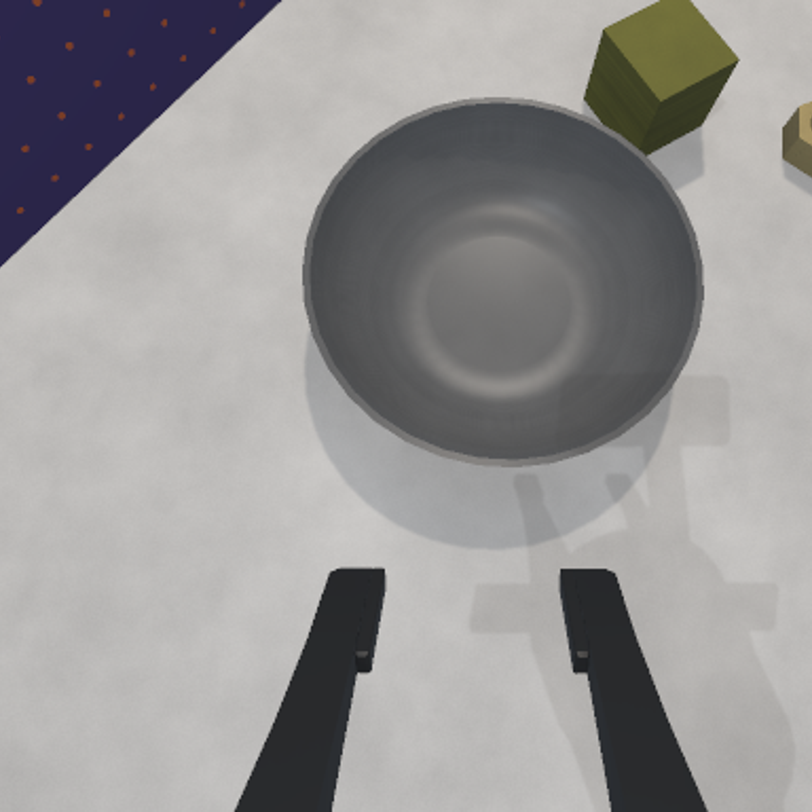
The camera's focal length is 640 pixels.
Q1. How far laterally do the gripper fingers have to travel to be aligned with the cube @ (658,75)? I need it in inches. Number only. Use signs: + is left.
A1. -3.3

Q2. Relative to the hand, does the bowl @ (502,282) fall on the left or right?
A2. right

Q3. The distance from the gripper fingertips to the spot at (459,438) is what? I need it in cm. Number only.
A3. 15.7

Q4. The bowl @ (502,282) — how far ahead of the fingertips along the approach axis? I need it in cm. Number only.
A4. 21.3

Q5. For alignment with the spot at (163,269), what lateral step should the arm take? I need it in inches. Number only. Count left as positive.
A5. +5.7

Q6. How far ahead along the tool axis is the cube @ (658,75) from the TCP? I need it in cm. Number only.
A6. 23.8

